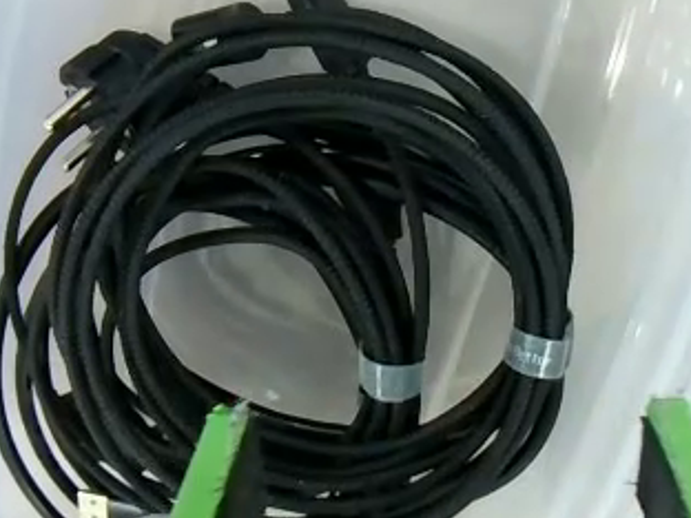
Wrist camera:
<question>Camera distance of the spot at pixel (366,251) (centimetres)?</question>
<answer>Measured from the camera, the spot at pixel (366,251) is 21.9 cm away.</answer>
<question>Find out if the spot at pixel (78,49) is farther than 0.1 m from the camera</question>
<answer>Yes</answer>
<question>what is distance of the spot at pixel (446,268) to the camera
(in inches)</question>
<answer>The spot at pixel (446,268) sits 10.7 in from the camera.</answer>
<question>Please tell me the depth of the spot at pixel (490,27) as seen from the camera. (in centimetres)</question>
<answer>From the viewpoint of this photo, the spot at pixel (490,27) is 24.6 cm away.</answer>
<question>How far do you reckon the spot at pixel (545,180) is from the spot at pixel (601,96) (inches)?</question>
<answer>Measured in 3D, the distance from the spot at pixel (545,180) to the spot at pixel (601,96) is 2.1 in.</answer>
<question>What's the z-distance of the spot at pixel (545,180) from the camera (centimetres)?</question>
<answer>Relative to the camera, the spot at pixel (545,180) sits at a depth of 20.9 cm.</answer>
